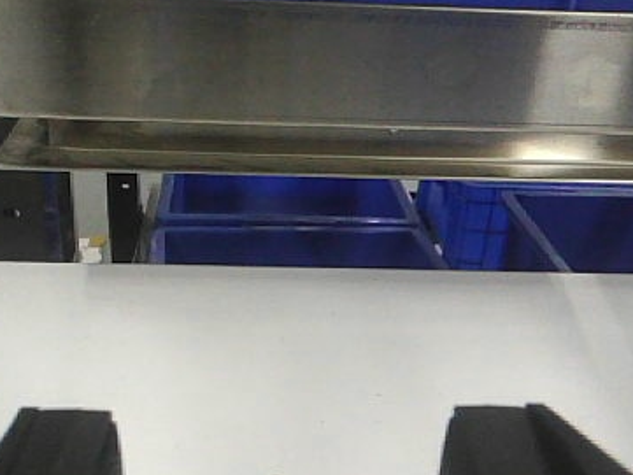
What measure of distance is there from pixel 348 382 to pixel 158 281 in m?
0.142

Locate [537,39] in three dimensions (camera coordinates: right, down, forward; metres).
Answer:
(0.119, -0.107, 0.475)

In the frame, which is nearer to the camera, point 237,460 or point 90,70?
point 237,460

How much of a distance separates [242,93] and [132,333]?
148 millimetres

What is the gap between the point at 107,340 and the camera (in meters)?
0.478

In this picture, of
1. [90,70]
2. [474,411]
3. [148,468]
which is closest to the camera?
[474,411]

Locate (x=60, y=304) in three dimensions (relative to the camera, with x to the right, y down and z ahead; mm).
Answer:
(-150, 39, 501)

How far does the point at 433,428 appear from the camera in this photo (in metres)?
0.441

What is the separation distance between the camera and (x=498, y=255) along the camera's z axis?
1.200 m

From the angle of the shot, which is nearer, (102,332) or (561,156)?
(102,332)

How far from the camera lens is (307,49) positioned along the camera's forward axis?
0.464 meters

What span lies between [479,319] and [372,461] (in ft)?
0.450

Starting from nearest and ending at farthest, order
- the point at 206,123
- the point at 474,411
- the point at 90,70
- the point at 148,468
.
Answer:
the point at 474,411 < the point at 148,468 < the point at 90,70 < the point at 206,123

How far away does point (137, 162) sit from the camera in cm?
51.0

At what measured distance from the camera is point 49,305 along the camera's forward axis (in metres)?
0.499

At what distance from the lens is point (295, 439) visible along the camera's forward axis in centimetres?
42.6

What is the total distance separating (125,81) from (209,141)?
72 millimetres

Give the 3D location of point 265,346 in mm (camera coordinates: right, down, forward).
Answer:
(-29, 61, 484)

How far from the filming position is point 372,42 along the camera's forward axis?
1.528 feet

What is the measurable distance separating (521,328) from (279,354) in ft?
0.486

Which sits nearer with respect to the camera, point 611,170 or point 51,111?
point 51,111

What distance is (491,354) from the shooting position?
495 mm

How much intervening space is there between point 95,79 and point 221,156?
9.0 cm
